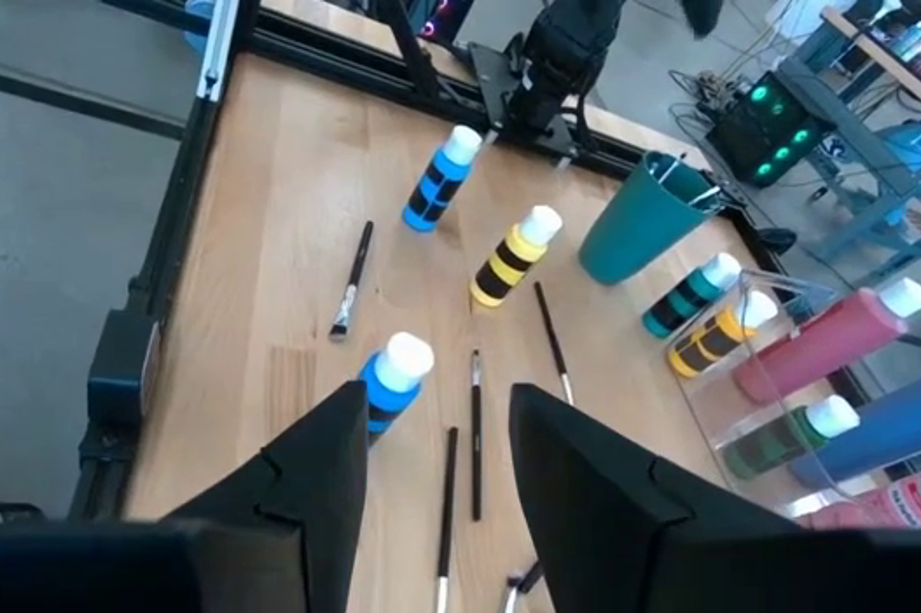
fingertip move to the blue bottle at x=451, y=165:
1.5 in right, 0.1 in up, 15.6 in forward
